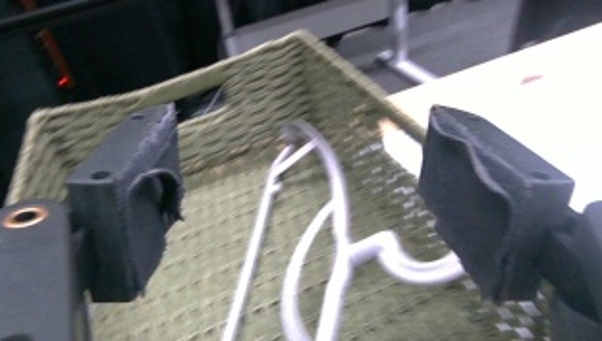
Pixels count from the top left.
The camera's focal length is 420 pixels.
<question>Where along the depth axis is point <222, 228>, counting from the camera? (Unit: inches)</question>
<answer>About 14.6 in from the camera.</answer>
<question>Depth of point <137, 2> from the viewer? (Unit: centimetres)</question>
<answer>About 98.0 cm from the camera.</answer>
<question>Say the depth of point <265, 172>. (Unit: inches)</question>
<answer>Approximately 16.7 in.</answer>
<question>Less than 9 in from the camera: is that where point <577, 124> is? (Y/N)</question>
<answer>N</answer>
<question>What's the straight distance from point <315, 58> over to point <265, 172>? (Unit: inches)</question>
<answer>Roughly 4.9 in in a straight line.</answer>
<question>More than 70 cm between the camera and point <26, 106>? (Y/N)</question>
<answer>Y</answer>
